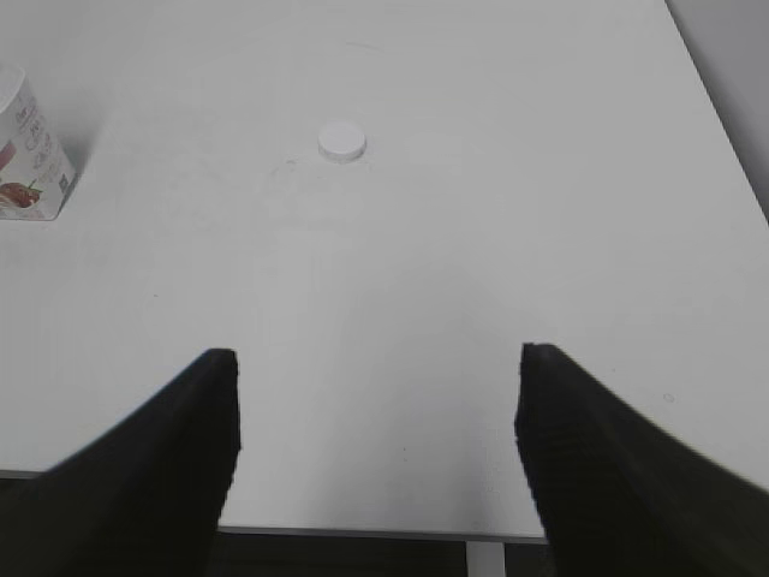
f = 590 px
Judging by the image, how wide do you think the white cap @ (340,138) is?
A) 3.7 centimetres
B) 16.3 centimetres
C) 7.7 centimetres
A)
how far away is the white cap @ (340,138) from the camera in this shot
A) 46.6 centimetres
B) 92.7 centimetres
A)
